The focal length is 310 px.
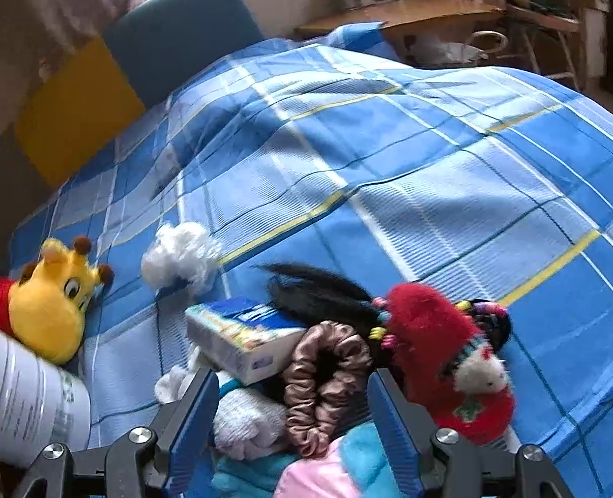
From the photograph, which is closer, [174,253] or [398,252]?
[398,252]

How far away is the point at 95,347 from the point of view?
0.908 ft

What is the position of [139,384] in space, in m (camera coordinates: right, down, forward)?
(-0.149, 0.116, 0.230)

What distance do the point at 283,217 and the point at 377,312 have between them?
148 millimetres

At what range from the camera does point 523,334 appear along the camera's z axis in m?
0.16

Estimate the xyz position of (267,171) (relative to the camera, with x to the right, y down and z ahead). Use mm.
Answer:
(-44, -90, 352)

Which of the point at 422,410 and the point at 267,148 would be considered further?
the point at 267,148

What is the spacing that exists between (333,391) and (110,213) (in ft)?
1.69

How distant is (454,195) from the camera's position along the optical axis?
0.24 meters

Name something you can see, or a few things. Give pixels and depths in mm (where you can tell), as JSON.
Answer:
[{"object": "scrunchie", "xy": [325, 382], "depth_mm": 168}, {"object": "giraffe plush", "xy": [46, 306], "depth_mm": 232}, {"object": "tin can", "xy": [5, 398]}, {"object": "tissue pack", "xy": [244, 337], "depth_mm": 165}, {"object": "doll", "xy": [447, 357], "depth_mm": 120}, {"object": "bed", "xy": [453, 148], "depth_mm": 284}]

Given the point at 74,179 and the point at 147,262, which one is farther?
the point at 74,179

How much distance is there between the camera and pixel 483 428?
11.2cm

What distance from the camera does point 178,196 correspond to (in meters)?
0.40

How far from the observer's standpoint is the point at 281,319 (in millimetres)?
192

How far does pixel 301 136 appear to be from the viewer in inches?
14.03

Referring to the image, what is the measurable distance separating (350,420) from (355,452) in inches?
1.68

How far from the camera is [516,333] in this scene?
160 millimetres

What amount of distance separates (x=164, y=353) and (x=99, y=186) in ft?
1.66
